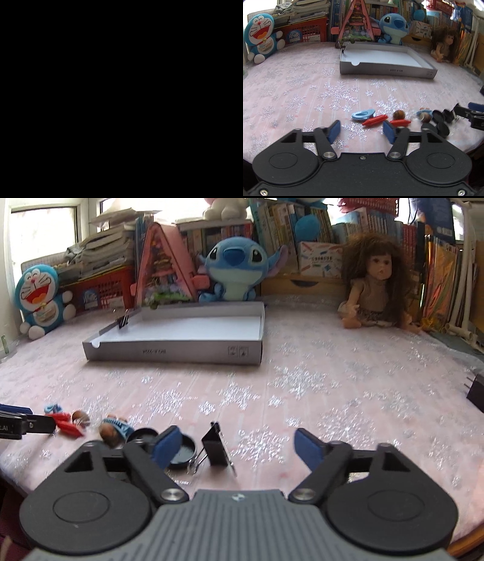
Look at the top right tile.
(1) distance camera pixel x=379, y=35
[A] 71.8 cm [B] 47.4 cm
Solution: B
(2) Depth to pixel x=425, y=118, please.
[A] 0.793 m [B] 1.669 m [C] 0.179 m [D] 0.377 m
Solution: C
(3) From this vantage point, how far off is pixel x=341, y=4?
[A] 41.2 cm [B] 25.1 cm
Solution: A
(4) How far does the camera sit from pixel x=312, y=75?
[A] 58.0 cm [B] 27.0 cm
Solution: B
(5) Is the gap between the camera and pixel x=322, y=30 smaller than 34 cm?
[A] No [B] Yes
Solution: A
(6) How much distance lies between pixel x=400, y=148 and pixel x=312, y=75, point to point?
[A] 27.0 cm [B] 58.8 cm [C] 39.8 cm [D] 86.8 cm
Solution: A
